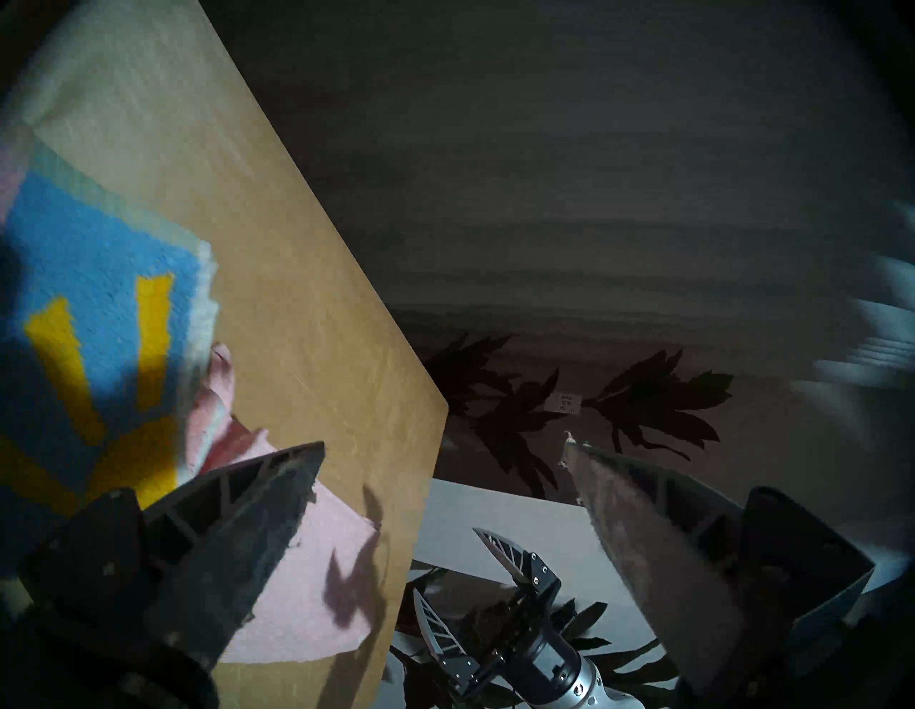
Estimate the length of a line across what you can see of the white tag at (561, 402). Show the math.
Physical span ≈ 12.0 cm
Edges: (545, 400), (580, 405)
Span in the image = sqrt((580 - 545)^2 + (405 - 400)^2) = 35 px
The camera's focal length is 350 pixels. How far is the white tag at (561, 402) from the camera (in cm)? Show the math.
Depth = focal length * physical span / span in the image = 350 * 12.0 / 35 = 120.0 cm
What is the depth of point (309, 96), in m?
0.706
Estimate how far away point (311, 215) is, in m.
0.298
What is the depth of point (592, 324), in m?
1.208
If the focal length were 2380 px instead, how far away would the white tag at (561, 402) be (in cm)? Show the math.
Depth = focal length * physical span / span in the image = 2380 * 12.0 / 35 = 816.0 cm
